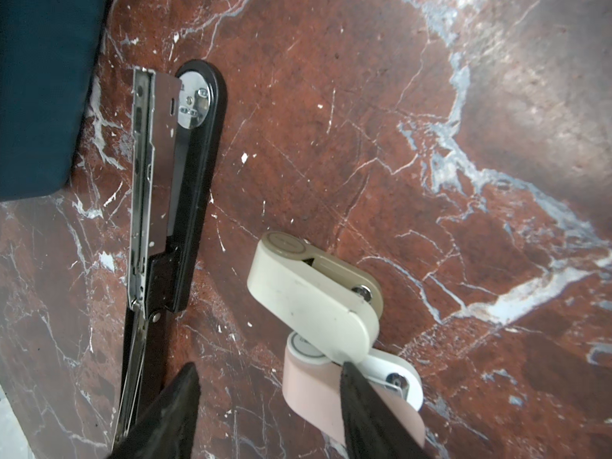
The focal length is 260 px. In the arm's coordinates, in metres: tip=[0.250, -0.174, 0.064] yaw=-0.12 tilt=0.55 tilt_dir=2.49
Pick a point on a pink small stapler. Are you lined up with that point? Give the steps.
Pink small stapler: at (313, 393)
Spot straight below the gripper: (316, 305)
Gap right in the image ≈ 0.010 m
Gap up in the image ≈ -0.023 m
Image right, in the arm's axes = (cos(yaw), sin(yaw)) = (cos(-0.12), sin(-0.12)) = (0.993, -0.120)
Image up, in the arm's axes = (-sin(yaw), cos(yaw)) = (0.120, 0.993)
Move = gap right · image right + gap up · image up = 0.010 · (0.993, -0.120) + (-0.023) · (0.120, 0.993) = (0.007, -0.024) m
New position = tip + move = (0.250, -0.174) + (0.007, -0.024) = (0.257, -0.198) m
Length of the move = √(0.007² + (-0.024)²) = 0.025 m
Lined up (within 0.02 m)? 0.025 ≥ 0.02, so no
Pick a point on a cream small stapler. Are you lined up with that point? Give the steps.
Cream small stapler: at (309, 293)
Spot straight below the gripper: (316, 305)
Gap right in the image ≈ 0.008 m, after correcting for the viewing angle (in raw pixels, the point is left of the landing spot)
Gap up in the image ≈ 0.023 m
Image right, in the arm's axes = (cos(yaw), sin(yaw)) = (cos(-0.12), sin(-0.12)) = (0.993, -0.120)
Image up, in the arm's axes = (-sin(yaw), cos(yaw)) = (0.120, 0.993)
Move = gap right · image right + gap up · image up = 0.008 · (0.993, -0.120) + 0.023 · (0.120, 0.993) = (0.011, 0.022) m
New position = tip + move = (0.250, -0.174) + (0.011, 0.022) = (0.261, -0.152) m
Length of the move = √(0.011² + 0.022²) = 0.025 m
Lined up (within 0.02 m)? 0.025 ≥ 0.02, so no
